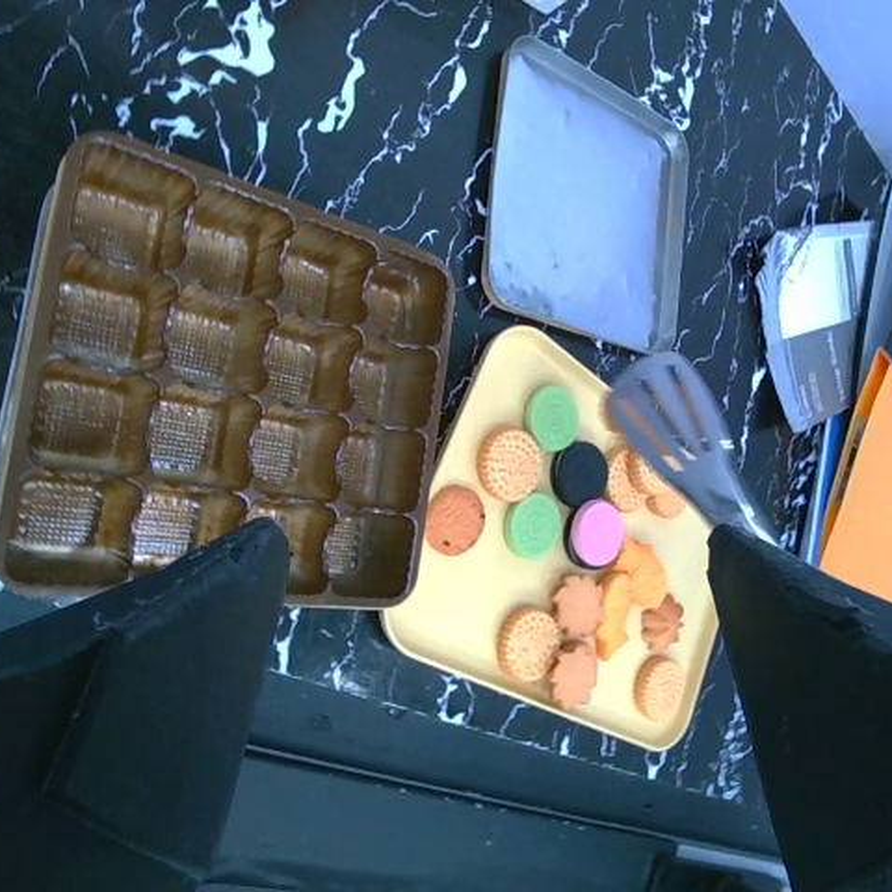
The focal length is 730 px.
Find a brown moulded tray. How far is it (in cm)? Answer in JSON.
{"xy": [233, 352], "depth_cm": 35.2}
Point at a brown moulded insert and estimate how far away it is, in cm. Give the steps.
Location: (91, 413)
Edges: (84, 468), (100, 373)
Size in pixels = sqrt((100 - 84)^2 + (468 - 373)^2) = 96 px
Physical size: about 4.3 cm
Distance from the camera = focal length * physical size / size in pixels = 730 * 4.3 / 96 = 32.7 cm
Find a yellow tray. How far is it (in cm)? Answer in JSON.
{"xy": [459, 603], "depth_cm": 44.9}
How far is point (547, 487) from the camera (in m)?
0.494
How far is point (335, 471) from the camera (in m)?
0.372
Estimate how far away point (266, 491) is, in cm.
35.7
